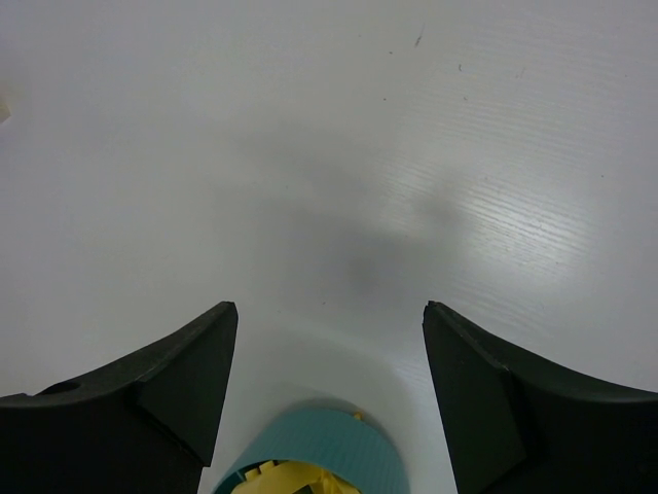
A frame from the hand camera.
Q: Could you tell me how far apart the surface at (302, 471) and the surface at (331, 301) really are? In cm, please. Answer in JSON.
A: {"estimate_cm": 13.1}
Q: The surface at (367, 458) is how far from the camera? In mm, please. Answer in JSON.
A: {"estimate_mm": 287}
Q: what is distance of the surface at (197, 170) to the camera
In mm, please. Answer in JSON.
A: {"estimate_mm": 362}
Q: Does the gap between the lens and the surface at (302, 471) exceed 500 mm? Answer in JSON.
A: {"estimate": false}
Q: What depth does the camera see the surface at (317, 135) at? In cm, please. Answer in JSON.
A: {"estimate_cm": 33.3}
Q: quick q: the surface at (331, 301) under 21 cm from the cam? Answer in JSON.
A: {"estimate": false}
